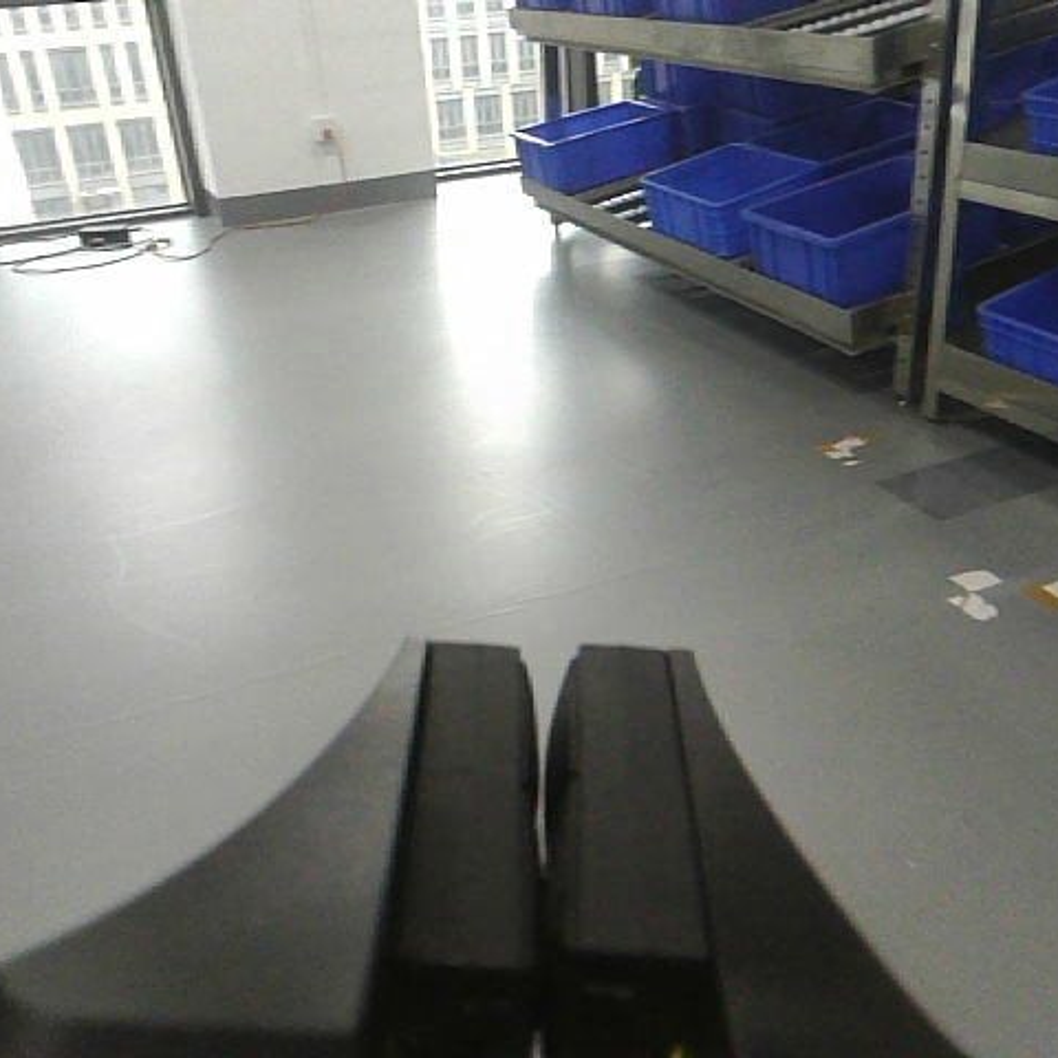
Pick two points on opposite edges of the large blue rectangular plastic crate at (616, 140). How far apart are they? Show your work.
Physical span ≈ 48.7 cm
Edge pixels: (524, 166), (675, 125)
Span in pixels = √((675 - 524)² + (166 - 125)²) = 156 px
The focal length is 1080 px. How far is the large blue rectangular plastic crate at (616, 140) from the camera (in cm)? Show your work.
Distance from the camera = focal length · physical span / span in pixels = 1080 · 48.7 / 156 = 337.2 cm
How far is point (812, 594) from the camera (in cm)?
171.5
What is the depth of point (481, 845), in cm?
9.4
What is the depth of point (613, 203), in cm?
320.8
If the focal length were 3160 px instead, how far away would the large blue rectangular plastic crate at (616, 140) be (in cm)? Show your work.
Distance from the camera = focal length · physical span / span in pixels = 3160 · 48.7 / 156 = 986.5 cm
